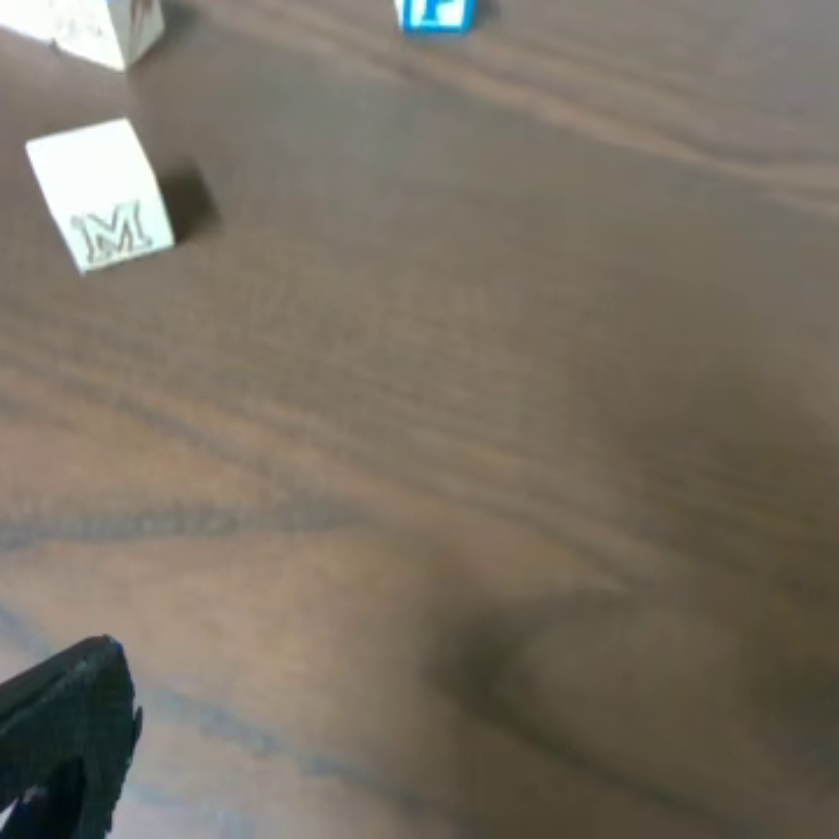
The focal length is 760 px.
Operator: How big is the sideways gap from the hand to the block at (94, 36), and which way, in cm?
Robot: 14.5 centimetres left, roughly.
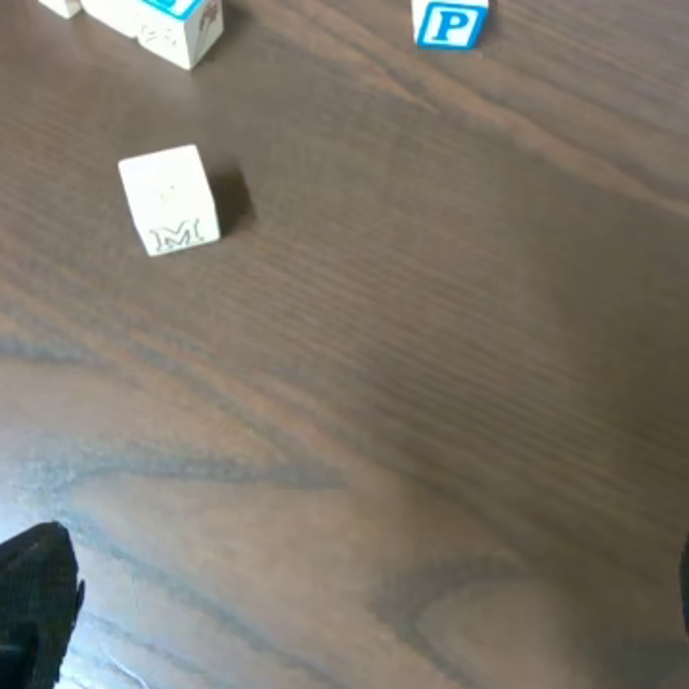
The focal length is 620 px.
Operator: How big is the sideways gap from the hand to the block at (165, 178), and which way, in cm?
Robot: 8.0 centimetres left, roughly.
